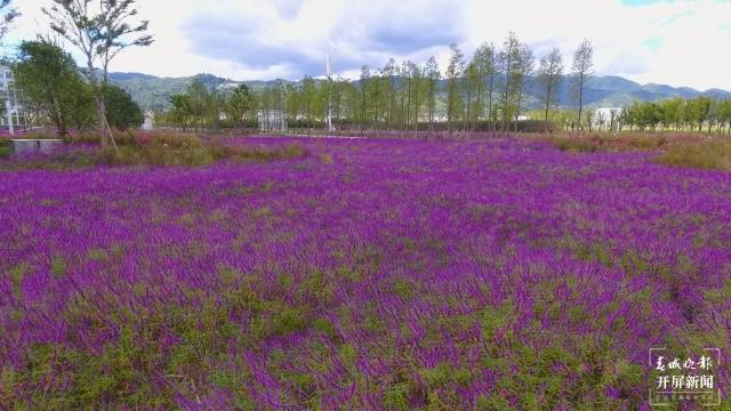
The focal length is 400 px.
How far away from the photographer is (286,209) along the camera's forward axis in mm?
7148

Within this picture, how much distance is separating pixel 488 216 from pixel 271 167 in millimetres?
8727

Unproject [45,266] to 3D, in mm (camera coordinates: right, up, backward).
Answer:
(-3292, -628, -4145)

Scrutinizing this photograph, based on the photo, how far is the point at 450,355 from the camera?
94.3 inches

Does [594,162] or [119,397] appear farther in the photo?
[594,162]

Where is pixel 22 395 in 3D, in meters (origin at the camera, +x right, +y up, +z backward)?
(-1.97, -1.09, -2.32)

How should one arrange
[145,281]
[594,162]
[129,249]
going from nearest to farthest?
1. [145,281]
2. [129,249]
3. [594,162]

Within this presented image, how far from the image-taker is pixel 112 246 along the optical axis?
15.6 feet

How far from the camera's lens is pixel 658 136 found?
2984 cm

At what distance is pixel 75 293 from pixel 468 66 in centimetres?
4871

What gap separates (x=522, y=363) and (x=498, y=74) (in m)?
47.9

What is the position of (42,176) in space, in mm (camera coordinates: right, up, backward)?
(-8682, 784, -10852)

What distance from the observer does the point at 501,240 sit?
17.7 ft

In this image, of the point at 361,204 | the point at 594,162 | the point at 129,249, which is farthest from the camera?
the point at 594,162

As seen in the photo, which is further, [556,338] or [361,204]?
[361,204]

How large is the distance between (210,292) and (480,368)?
217 centimetres

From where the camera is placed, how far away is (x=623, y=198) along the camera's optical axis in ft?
25.4

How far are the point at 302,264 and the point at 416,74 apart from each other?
5197cm

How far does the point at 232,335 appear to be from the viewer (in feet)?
10.2

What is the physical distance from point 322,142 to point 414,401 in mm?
29119

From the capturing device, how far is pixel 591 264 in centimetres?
382

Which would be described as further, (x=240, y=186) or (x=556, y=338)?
(x=240, y=186)

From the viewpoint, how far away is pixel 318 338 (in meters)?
3.05
